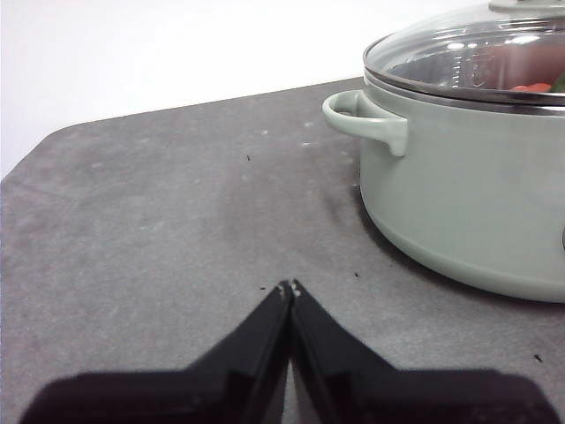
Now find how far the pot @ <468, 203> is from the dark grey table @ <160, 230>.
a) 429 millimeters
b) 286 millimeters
b
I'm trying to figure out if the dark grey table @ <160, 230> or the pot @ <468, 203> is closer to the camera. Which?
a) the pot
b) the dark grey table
a
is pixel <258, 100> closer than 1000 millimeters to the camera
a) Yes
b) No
a
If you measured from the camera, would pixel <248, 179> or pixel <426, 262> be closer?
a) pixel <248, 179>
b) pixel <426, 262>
b
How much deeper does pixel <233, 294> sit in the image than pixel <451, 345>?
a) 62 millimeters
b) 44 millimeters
a
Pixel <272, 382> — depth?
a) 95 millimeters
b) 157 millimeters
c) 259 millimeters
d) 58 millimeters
a
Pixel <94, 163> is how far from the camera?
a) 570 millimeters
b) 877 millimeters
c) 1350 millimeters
a
